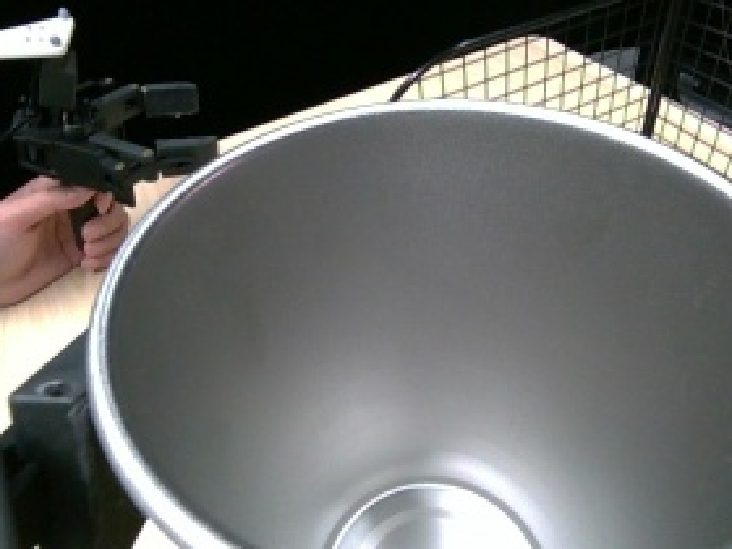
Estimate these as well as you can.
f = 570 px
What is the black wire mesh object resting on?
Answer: The black wire mesh object is resting on a light wooden table.
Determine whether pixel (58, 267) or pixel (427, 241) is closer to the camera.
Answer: Pixel (427, 241).
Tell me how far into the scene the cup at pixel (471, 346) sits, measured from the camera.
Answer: 4.9 in.
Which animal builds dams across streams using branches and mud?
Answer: The beaver
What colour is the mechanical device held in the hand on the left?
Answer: Mostly black
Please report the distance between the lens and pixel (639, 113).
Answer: 19.9 in.
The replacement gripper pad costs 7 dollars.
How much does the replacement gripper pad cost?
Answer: The replacement gripper pad costs 7 dollars.
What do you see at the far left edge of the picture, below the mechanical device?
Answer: It is a person's hand gripping the device's handle.
